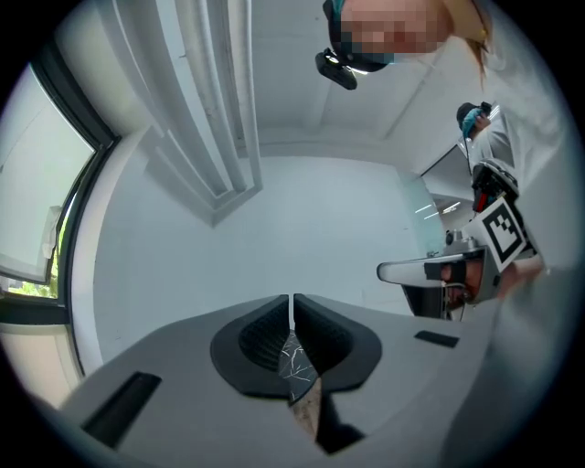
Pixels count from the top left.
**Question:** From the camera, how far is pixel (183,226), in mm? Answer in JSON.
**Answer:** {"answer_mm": 812}

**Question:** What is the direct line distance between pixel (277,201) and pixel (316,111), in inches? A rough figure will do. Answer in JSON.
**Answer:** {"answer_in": 63}

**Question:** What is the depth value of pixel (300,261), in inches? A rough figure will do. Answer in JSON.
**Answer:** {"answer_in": 50}

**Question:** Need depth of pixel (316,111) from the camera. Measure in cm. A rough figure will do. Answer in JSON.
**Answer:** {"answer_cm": 169}

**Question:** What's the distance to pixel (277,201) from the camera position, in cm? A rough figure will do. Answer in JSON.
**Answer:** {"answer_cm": 144}

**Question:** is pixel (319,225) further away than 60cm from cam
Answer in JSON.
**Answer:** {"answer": true}

